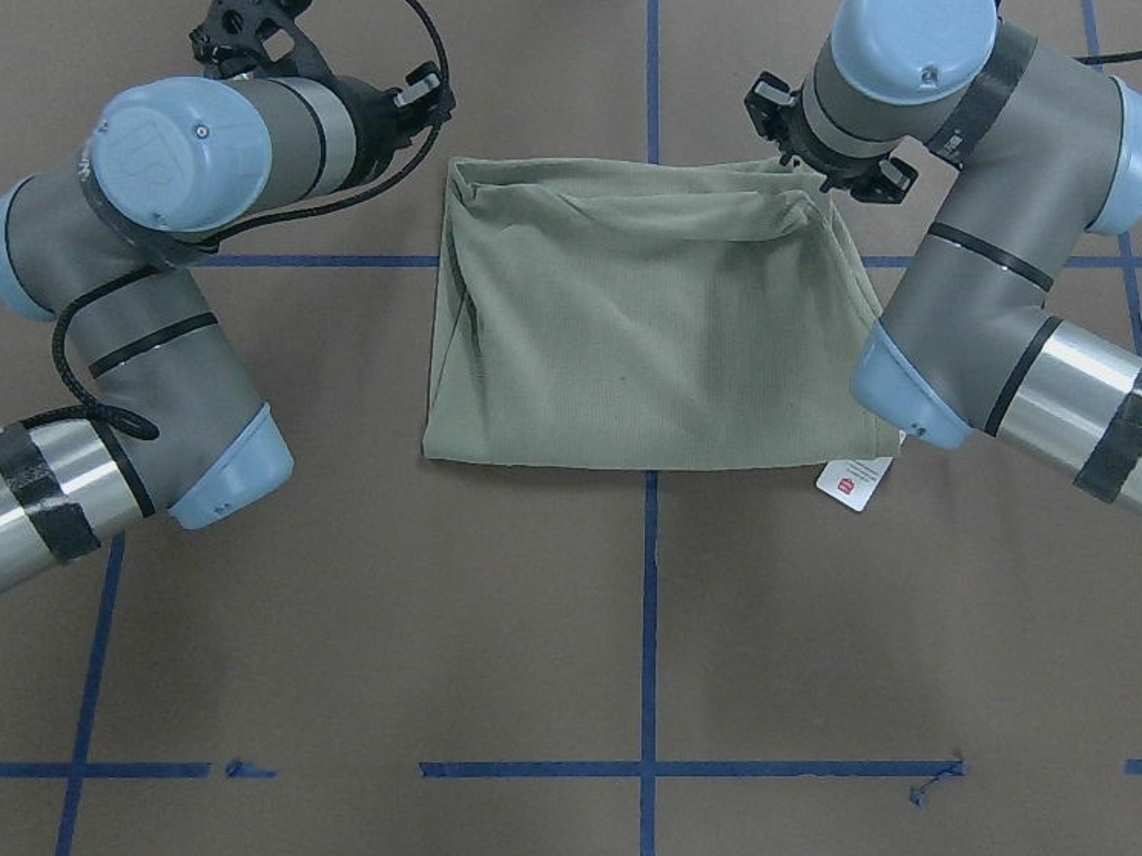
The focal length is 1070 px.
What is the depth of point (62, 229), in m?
0.582
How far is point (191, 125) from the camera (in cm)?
53.2
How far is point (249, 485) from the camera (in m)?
0.619
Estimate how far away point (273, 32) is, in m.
0.682
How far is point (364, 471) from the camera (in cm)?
83.1
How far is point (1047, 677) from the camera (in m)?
0.785
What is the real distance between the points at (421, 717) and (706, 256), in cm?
41.7
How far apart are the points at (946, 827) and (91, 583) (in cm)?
64.4
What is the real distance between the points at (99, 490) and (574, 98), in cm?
53.6
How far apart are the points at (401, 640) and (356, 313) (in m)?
0.272
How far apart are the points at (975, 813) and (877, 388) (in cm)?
34.9
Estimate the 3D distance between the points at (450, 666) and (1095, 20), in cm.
79.7
